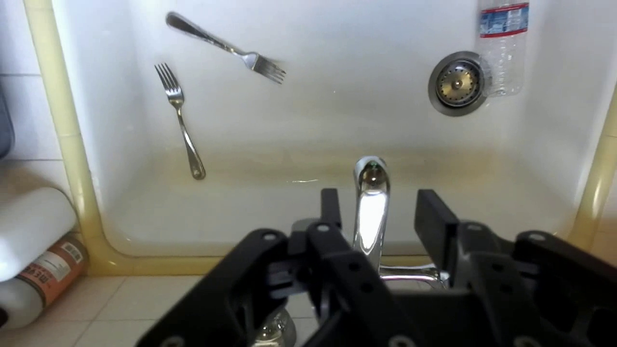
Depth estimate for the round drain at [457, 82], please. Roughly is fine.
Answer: Around 62 cm.
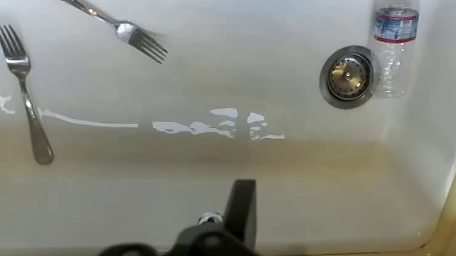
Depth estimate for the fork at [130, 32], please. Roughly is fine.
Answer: Around 64 cm.
